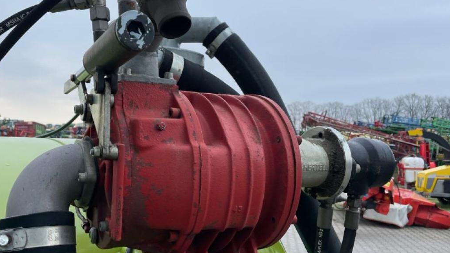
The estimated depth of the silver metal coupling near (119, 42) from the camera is 0.744 m.
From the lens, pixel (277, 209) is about 0.896 m away.
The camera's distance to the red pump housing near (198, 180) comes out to 0.803 m.
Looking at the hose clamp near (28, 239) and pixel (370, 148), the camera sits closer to the hose clamp near (28, 239).
